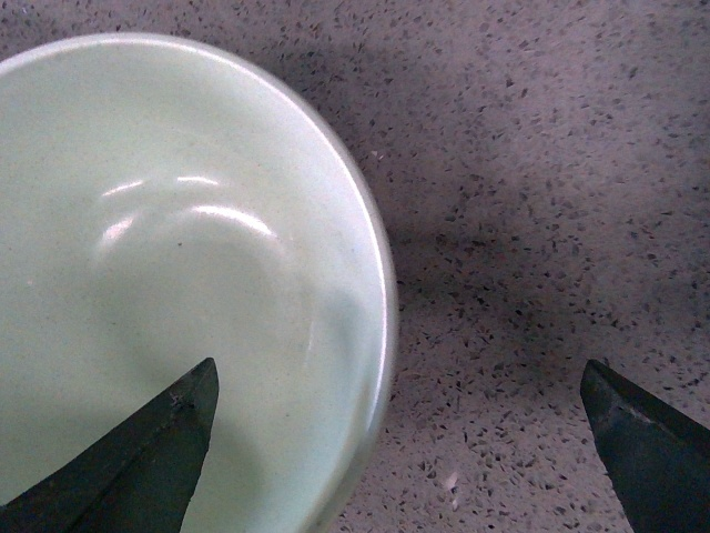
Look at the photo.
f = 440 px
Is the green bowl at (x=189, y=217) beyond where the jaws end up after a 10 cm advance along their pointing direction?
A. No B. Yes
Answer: A. No
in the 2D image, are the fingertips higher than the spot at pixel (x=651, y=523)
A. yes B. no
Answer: A. yes
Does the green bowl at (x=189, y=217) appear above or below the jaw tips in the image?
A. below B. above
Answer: B. above
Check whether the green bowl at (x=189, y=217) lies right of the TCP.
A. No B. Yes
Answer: A. No
